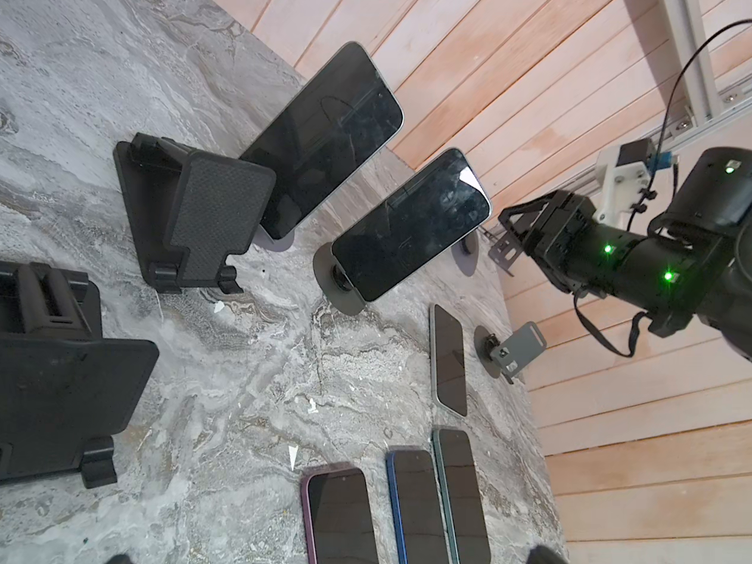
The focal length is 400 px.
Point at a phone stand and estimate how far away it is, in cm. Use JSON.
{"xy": [49, 383], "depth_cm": 16.9}
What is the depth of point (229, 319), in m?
0.340
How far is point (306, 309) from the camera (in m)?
0.407
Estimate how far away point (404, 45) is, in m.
0.558
